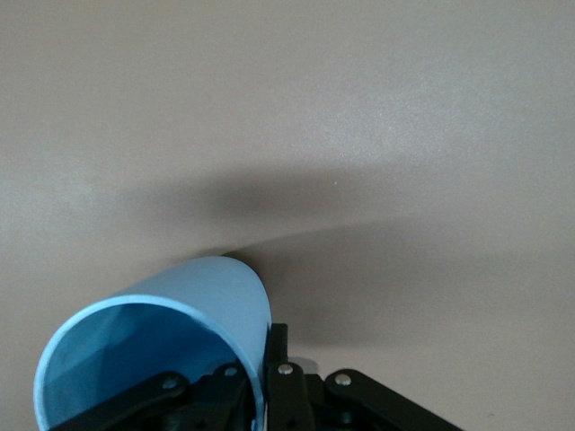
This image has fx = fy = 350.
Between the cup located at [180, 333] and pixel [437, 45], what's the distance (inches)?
about 8.4in
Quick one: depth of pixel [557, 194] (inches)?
about 7.5in
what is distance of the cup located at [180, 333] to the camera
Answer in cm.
about 19.6cm
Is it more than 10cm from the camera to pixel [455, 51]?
yep
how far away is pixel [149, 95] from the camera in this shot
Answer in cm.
about 21.0cm
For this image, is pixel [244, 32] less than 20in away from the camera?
yep
